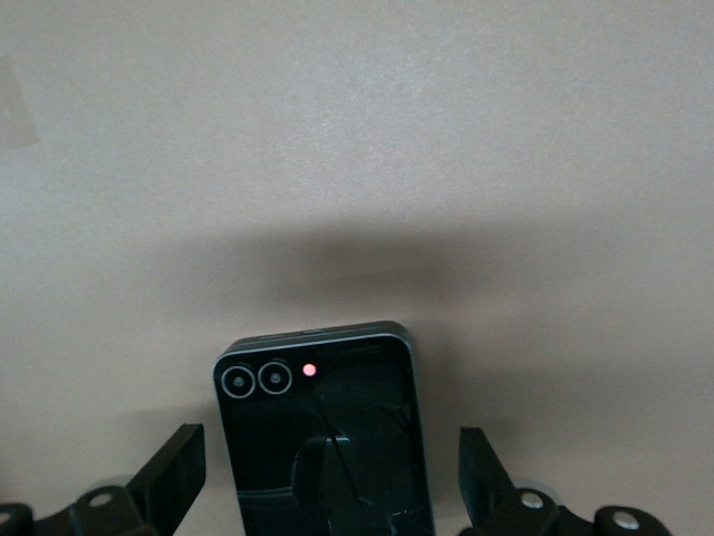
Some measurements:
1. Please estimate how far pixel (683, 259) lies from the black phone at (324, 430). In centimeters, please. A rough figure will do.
14 centimeters
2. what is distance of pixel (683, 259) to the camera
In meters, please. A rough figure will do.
Roughly 0.15 meters from the viewpoint.
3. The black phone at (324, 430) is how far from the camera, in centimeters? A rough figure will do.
Around 15 centimeters.
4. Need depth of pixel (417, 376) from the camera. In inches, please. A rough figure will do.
The depth is 6 inches.
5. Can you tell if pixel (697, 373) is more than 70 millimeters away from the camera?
Yep.
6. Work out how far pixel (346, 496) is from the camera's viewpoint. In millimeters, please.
I'd say 153 millimeters.
